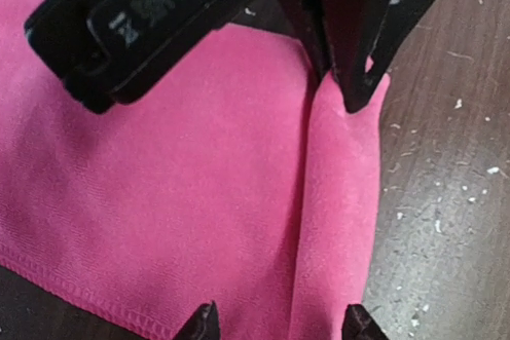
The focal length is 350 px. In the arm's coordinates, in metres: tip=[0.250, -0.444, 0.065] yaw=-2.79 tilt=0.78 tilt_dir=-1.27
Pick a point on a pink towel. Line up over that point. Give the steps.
Pink towel: pixel (225, 188)
Spot straight below the gripper: (276, 307)
Offset right in the picture ≈ -0.022 m
Offset up in the picture ≈ 0.048 m
Picture right, in the arm's axes = (cos(yaw), sin(yaw)) = (cos(-2.79), sin(-2.79)) = (-0.939, -0.344)
Picture up, in the arm's axes = (-sin(yaw), cos(yaw)) = (0.344, -0.939)
Move = offset right × picture right + offset up × picture up = -0.022 × (-0.939, -0.344) + 0.048 × (0.344, -0.939) = (0.037, -0.038) m
Target = tip + move = (0.250, -0.444) + (0.037, -0.038) = (0.287, -0.482) m
Length of the move = √(0.037² + (-0.038)²) = 0.053 m
Lined up already (within 0.02 m)? 0.053 ≥ 0.02, so no
